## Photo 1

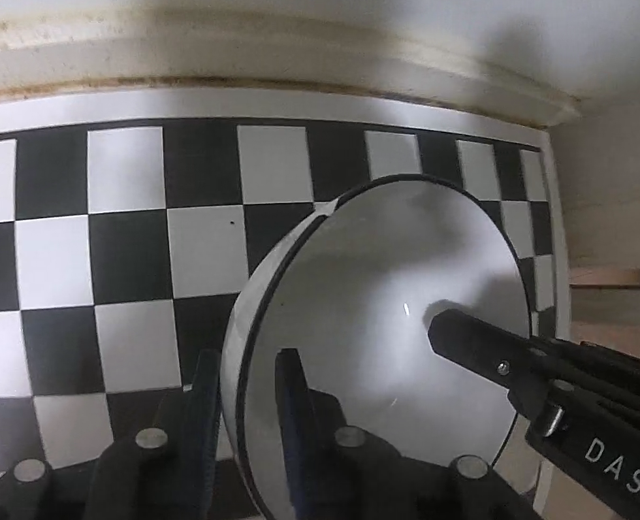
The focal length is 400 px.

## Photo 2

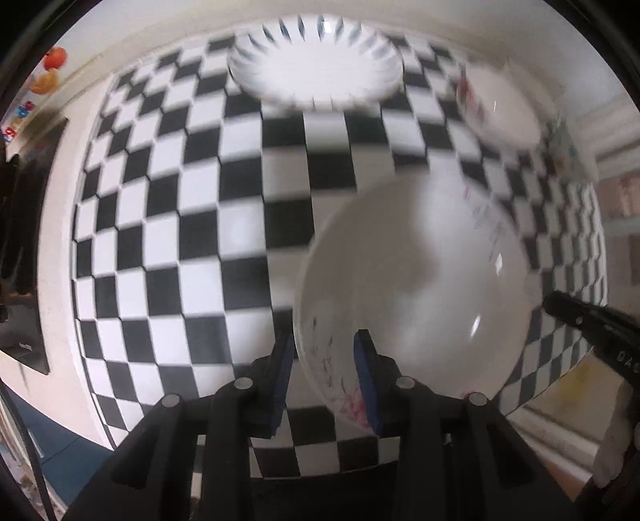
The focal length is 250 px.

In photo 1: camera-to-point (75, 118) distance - 156 mm
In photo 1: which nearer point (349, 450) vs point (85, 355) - Point (349, 450)
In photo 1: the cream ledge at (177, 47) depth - 169 mm
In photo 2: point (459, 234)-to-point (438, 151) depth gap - 48 mm
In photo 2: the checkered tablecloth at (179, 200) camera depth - 180 mm
